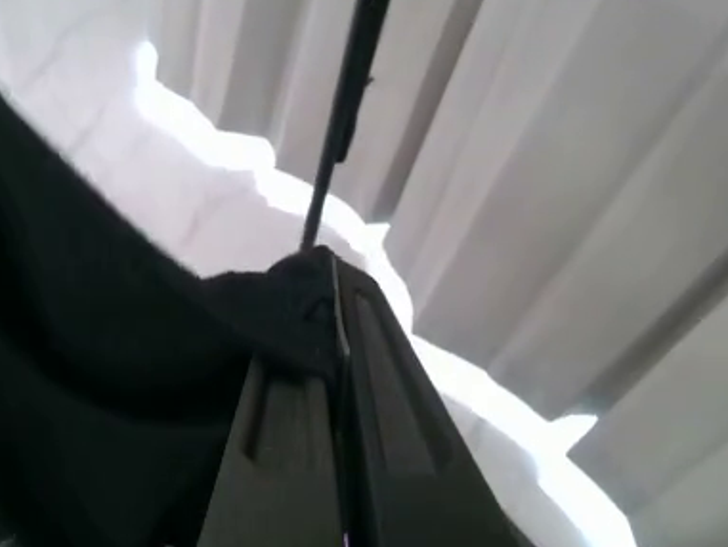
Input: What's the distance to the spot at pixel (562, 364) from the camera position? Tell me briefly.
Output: About 1183 mm from the camera.
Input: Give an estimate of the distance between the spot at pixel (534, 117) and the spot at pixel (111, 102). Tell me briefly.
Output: Roughly 1154 mm.
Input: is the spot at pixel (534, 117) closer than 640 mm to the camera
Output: No.
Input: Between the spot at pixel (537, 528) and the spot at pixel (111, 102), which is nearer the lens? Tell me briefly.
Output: That's the spot at pixel (537, 528).
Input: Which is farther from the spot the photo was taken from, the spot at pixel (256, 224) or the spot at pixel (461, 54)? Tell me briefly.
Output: The spot at pixel (256, 224) is further.
